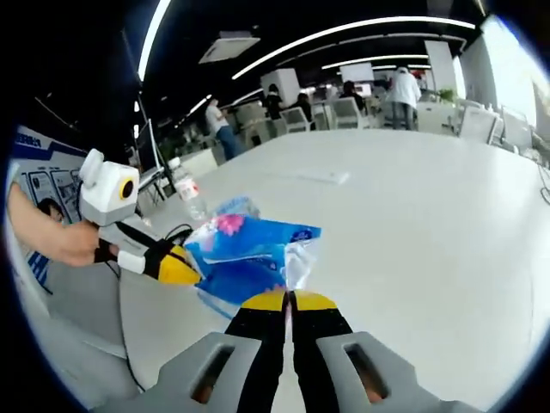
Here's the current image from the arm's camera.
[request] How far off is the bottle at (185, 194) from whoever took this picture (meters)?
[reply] 0.42 meters from the camera.
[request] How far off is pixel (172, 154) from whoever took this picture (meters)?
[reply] 4.08 meters from the camera.
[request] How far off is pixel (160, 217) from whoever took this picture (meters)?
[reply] 0.59 meters from the camera.
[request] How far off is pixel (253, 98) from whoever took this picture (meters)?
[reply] 4.72 meters from the camera.
